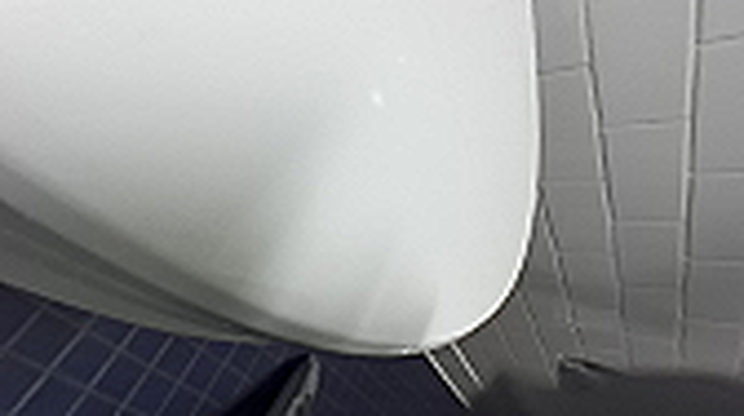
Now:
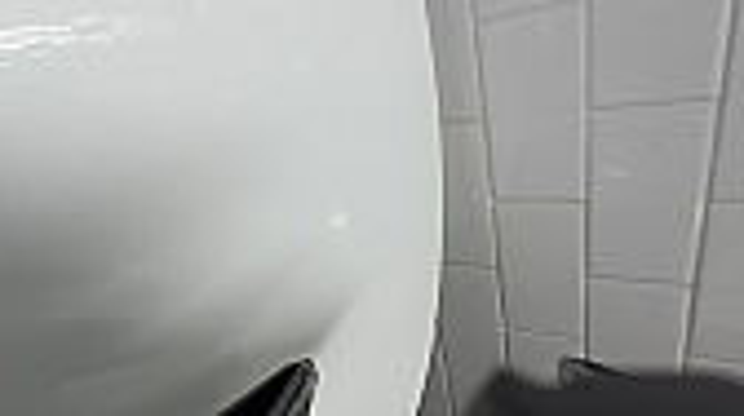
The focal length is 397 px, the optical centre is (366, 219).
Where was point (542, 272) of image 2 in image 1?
[643, 57]
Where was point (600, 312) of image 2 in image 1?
[710, 84]
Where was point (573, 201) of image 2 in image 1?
out of view
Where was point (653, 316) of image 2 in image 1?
out of view
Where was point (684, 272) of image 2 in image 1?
out of view
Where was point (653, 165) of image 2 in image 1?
out of view
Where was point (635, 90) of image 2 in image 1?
out of view
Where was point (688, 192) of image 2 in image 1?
out of view
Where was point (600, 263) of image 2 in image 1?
[713, 27]
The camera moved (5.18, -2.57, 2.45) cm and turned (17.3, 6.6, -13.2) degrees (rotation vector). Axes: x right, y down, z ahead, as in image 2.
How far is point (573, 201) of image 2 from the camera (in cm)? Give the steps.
Same point in image 1: out of view, so can't triangulate
Depth by eye ≈ 32.3 cm
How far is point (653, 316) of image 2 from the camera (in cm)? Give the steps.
Same point in image 1: out of view, so can't triangulate
Depth by eye ≈ 33.9 cm
